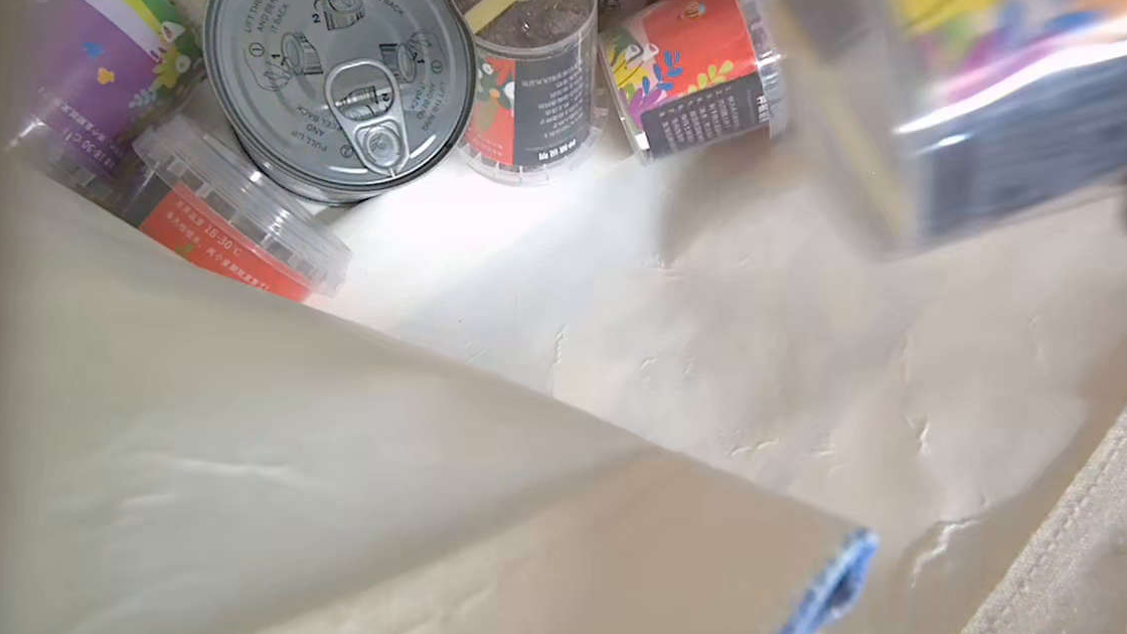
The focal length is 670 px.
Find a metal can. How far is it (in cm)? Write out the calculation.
Position in the image: (334, 28)
Edges: (223, 107), (453, 1)
Size in the image = sqrt((453 - 223)^2 + (107 - 1)^2) = 253 px
Physical size: about 7.3 cm
Distance = focal length * physical size / size in the image = 670 * 7.3 / 253 = 19.3 cm
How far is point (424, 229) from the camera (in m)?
0.259
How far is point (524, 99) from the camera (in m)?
0.244
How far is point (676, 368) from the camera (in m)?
0.267
